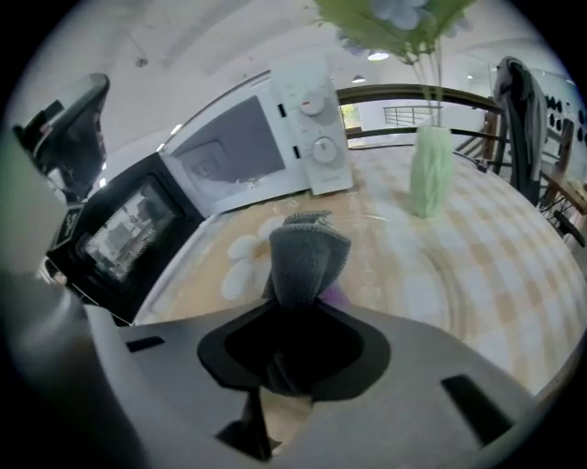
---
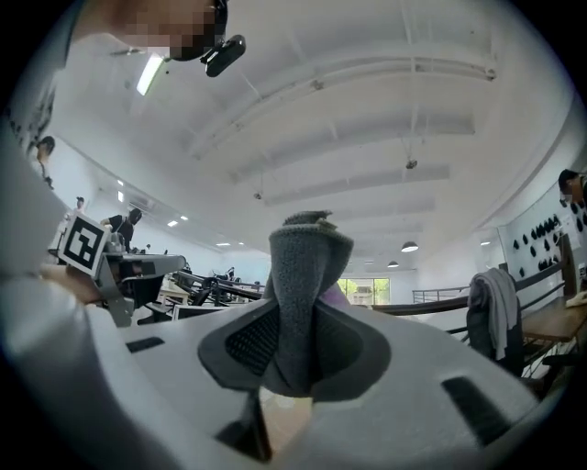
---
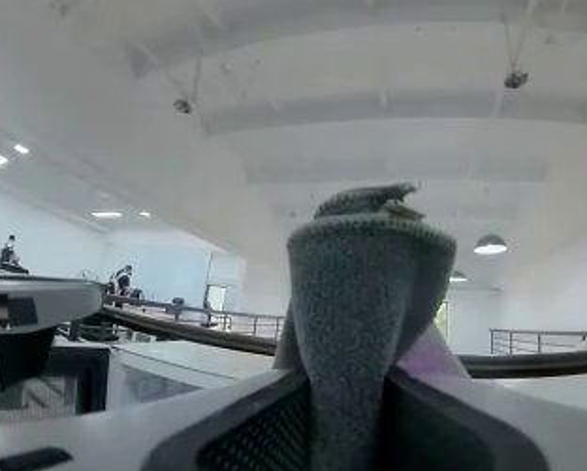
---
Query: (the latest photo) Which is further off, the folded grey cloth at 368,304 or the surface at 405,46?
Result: The surface at 405,46.
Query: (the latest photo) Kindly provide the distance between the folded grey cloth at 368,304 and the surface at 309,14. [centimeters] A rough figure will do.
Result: Roughly 292 centimetres.
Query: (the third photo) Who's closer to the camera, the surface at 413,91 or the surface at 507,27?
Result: The surface at 507,27.
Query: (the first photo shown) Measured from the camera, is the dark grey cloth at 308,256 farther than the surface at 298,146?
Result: No.
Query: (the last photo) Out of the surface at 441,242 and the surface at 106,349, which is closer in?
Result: The surface at 441,242.
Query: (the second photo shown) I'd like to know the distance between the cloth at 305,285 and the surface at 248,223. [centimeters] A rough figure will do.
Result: Roughly 467 centimetres.
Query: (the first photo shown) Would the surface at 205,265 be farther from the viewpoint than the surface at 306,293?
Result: Yes.
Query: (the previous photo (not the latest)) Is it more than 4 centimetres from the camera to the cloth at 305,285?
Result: Yes.
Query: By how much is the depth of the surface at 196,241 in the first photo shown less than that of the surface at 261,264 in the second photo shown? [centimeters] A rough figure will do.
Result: 591 centimetres.
